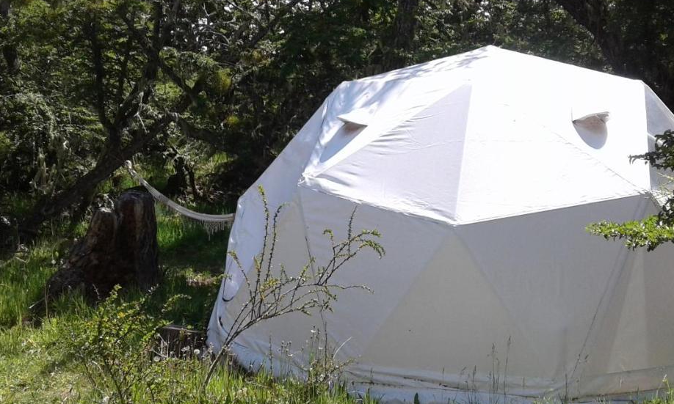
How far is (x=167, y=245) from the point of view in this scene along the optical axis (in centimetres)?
944

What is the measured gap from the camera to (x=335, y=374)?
454 centimetres

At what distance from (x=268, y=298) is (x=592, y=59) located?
6.20 metres

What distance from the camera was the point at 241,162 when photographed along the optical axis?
394 inches

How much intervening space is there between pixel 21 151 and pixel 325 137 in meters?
6.82

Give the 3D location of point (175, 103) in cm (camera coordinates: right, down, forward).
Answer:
(-232, -142, 1041)

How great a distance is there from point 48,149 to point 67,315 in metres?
4.55

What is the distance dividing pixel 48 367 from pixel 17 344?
1.89 feet

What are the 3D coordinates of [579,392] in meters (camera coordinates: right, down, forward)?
(1.55, 1.22, 4.64)

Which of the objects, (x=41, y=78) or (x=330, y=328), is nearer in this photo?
(x=330, y=328)

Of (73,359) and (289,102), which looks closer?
(73,359)

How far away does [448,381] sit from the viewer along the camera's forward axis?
4.77 meters

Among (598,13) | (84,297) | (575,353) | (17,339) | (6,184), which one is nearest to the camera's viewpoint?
(575,353)

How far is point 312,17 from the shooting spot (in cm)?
926

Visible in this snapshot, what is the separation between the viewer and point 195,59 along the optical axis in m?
9.12

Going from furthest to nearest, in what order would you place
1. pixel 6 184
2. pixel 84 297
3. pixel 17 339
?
1. pixel 6 184
2. pixel 84 297
3. pixel 17 339

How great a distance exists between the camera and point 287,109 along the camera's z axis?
32.4 feet

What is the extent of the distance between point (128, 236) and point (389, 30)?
172 inches

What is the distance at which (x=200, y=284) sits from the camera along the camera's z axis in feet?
25.6

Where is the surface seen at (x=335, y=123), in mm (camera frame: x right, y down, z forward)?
(-10, -683, 6266)

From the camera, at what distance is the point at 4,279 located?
7.31 m

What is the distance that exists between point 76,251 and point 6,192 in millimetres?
4904
